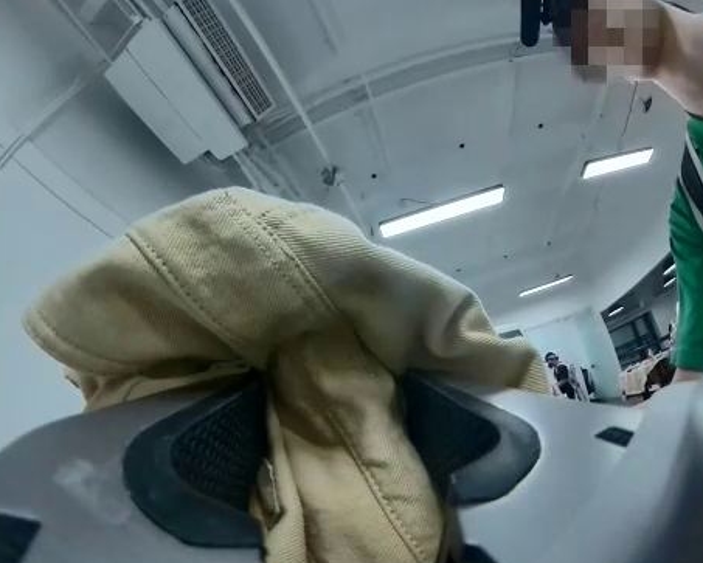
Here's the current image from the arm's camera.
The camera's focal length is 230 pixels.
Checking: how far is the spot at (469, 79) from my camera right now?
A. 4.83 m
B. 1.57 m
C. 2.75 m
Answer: B
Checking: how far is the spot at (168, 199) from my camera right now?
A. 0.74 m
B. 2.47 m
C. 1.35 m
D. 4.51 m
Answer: C
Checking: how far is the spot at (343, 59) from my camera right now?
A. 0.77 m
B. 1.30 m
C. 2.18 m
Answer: B
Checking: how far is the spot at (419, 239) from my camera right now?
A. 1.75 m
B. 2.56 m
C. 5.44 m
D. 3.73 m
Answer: D
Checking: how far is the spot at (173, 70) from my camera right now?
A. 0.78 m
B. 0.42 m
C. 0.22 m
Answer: A
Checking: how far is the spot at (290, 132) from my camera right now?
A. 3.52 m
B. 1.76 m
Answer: B
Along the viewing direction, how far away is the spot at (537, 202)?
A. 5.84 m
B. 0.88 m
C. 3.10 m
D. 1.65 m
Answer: C
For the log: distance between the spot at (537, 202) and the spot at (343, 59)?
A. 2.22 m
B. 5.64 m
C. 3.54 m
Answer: C
